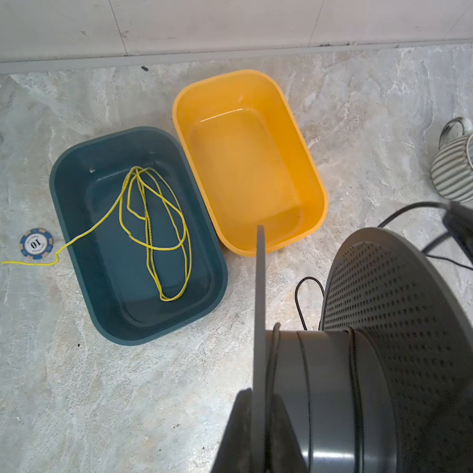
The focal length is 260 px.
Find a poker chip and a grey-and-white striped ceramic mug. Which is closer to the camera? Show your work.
Poker chip: pixel (36, 245), depth: about 36.0 cm
Grey-and-white striped ceramic mug: pixel (456, 179), depth: about 42.4 cm
Depths: 36.0 < 42.4
Answer: poker chip
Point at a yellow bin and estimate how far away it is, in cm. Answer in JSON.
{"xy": [243, 143], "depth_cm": 43.0}
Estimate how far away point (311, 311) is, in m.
0.406
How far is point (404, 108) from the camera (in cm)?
49.8
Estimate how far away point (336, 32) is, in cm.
49.9
